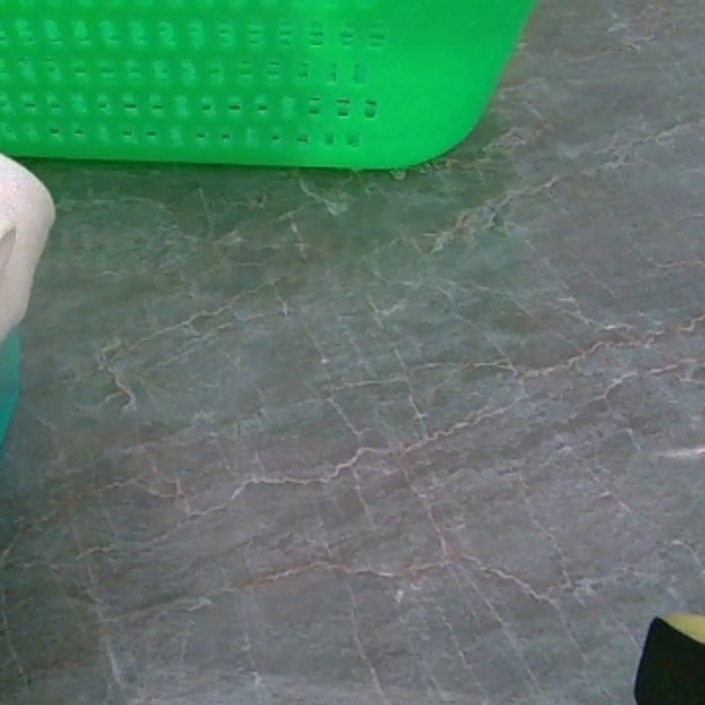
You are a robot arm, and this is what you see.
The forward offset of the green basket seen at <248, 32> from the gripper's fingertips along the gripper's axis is 13.0 cm.
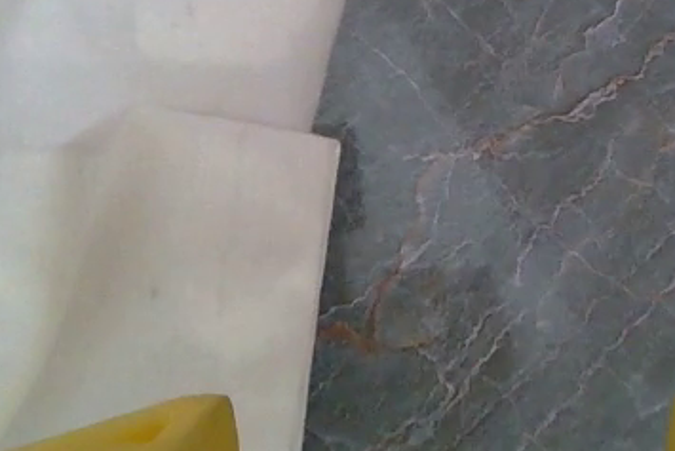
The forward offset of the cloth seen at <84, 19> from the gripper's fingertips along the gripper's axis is 5.3 cm.
